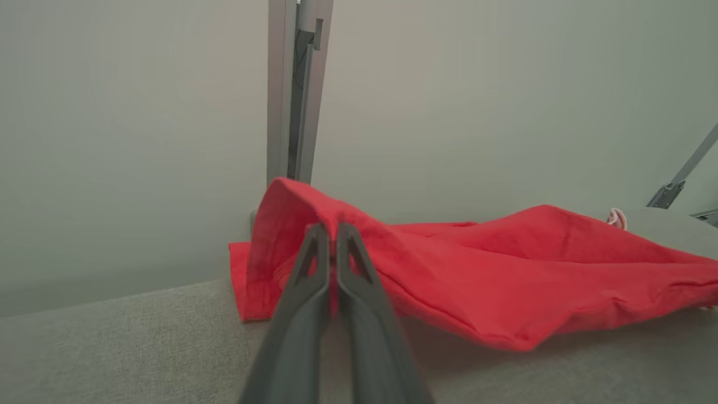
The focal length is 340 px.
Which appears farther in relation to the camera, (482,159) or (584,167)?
(584,167)

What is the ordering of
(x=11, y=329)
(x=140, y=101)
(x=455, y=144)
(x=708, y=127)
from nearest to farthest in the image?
(x=11, y=329) → (x=140, y=101) → (x=455, y=144) → (x=708, y=127)

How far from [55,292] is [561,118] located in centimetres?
86.0

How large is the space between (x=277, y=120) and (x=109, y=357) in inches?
12.50

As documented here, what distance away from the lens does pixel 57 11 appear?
0.899 feet

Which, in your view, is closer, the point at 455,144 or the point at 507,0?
the point at 507,0

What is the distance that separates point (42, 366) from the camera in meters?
0.175

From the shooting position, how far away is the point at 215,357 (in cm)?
19.9

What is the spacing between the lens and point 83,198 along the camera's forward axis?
1.237ft

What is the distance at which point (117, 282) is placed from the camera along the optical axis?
18.19 inches

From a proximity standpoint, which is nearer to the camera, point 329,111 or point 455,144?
point 329,111

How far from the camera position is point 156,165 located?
39.3 centimetres

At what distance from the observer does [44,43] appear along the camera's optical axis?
28.3 centimetres

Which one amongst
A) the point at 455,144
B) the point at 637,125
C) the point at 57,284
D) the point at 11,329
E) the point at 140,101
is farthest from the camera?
the point at 637,125

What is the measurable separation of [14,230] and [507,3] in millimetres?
681

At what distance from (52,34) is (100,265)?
0.297m

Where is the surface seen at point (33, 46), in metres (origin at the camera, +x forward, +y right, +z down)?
(0.280, -0.297, -0.143)

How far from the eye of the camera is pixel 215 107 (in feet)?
1.261

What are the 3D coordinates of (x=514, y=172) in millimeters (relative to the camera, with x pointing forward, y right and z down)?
(672, 300, -57)

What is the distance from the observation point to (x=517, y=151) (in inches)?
25.12

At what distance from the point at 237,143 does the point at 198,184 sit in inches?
2.98

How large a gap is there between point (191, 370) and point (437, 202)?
523 mm

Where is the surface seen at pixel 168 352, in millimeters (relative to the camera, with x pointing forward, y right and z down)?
(197, -118, 93)
